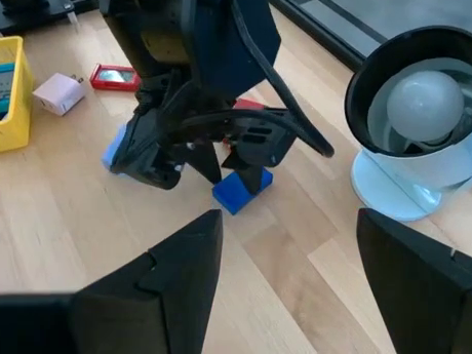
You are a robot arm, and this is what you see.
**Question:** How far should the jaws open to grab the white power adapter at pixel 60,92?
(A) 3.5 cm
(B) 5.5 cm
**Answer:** B

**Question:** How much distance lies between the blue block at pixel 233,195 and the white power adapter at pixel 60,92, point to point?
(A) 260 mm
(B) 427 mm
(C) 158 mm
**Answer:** A

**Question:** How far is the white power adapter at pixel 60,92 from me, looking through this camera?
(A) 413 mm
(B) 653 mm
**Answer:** A

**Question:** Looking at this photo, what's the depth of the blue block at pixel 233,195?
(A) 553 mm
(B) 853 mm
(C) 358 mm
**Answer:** C

